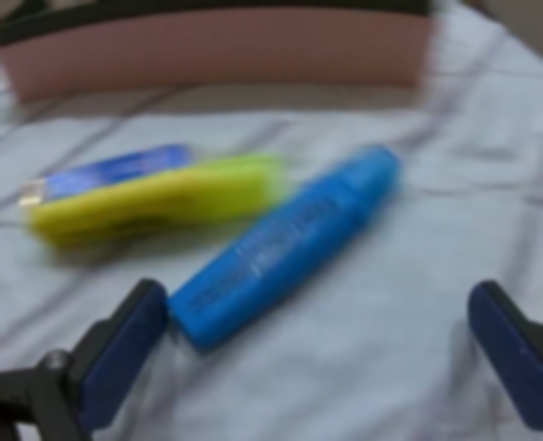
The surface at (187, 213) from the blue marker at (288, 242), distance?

Approximately 4.2cm.

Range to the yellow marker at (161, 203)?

Approximately 12.7cm.

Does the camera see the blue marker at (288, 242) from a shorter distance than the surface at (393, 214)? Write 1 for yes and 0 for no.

1

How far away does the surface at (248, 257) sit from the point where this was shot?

Approximately 11.3cm.

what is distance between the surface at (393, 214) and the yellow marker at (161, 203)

Approximately 8.9cm.

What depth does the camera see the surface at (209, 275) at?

Approximately 11.1cm.

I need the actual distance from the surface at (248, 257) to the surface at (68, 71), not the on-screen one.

Approximately 17.1cm.

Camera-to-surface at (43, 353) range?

Approximately 10.6cm.

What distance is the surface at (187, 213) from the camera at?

Approximately 13.2cm.

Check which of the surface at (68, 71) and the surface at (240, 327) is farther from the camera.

The surface at (68, 71).

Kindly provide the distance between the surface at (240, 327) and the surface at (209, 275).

Approximately 2.0cm.

